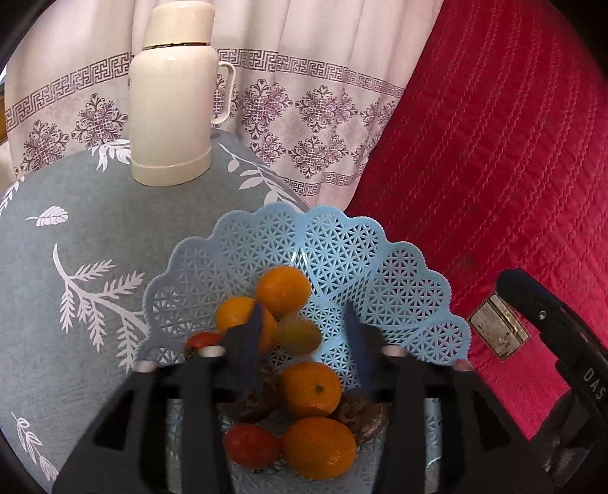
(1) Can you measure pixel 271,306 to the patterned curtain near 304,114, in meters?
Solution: The distance is about 0.620 meters.
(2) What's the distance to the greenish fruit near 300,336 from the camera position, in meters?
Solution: The depth is 0.142 meters.
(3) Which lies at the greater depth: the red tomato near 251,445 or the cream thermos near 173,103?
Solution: The cream thermos.
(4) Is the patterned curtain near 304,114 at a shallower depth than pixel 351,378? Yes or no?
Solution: no
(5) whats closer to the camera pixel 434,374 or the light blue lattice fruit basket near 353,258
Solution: Should be pixel 434,374.
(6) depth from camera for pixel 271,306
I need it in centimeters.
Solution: Maybe 15.8 centimeters.
